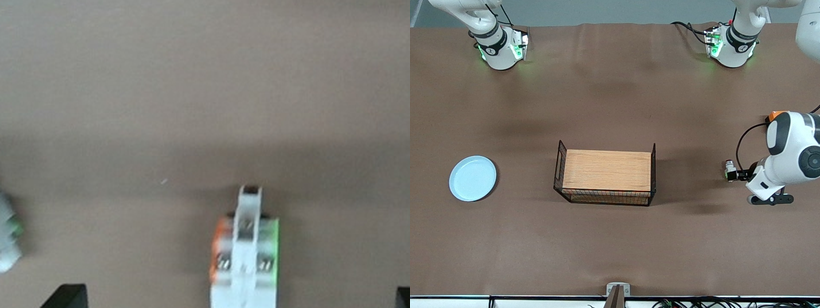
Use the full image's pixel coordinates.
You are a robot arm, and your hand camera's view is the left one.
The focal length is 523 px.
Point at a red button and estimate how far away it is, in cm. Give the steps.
Pixel: (243, 273)
Edge pixels: (210, 272), (277, 275)
Span in the image = sqrt((277 - 210)^2 + (275 - 272)^2) = 67 px
Physical span: about 3.1 cm
Depth = focal length * physical span / span in the image = 523 * 3.1 / 67 = 24.2 cm
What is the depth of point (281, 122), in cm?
25.1
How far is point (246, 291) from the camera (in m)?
0.238
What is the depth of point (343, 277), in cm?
27.8
